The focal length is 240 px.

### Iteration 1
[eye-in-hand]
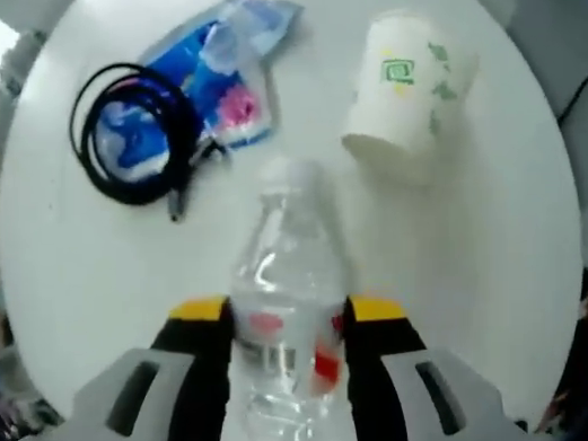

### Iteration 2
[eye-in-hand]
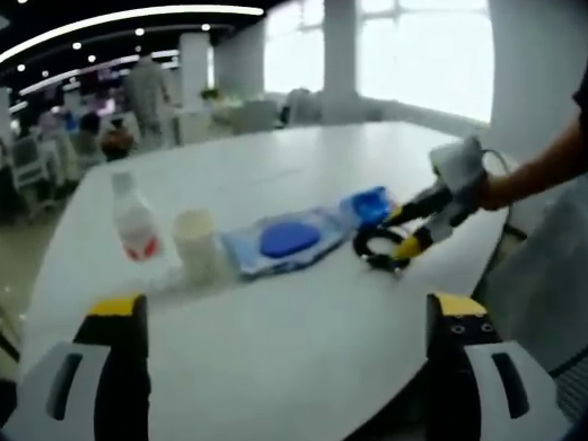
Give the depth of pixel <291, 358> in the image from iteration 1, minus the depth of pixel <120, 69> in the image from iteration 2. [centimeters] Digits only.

-182.4

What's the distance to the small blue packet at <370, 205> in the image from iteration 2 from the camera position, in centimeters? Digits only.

47.9

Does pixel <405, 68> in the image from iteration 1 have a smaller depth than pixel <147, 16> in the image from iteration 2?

yes

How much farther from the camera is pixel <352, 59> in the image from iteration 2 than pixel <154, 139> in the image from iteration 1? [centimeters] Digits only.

237.1

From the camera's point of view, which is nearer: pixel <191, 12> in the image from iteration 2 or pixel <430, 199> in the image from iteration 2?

pixel <430, 199> in the image from iteration 2

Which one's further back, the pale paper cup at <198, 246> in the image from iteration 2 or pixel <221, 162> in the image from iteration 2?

pixel <221, 162> in the image from iteration 2

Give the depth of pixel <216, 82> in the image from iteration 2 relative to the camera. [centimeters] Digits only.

544.6

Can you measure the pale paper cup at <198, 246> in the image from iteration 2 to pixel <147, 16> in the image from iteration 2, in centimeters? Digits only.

560.9

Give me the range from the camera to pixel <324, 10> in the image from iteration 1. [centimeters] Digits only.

15.5

